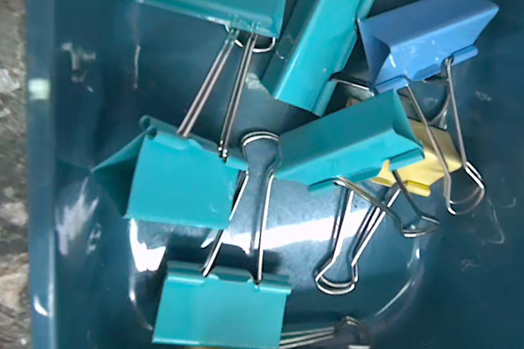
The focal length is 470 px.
Q1. What depth would a depth sensor at the camera report for the teal clip near <346, 144> (m)?
A1. The depth of the teal clip near <346, 144> is 0.167 m.

Q2. Width across the teal clip near <346, 144>, please. I need it in m.
A2. The teal clip near <346, 144> has a width of 0.027 m.

Q3. Figure out the length of the teal clip near <346, 144>. I need it in m.
A3. Judging from the image, the teal clip near <346, 144> is about 0.051 m long.

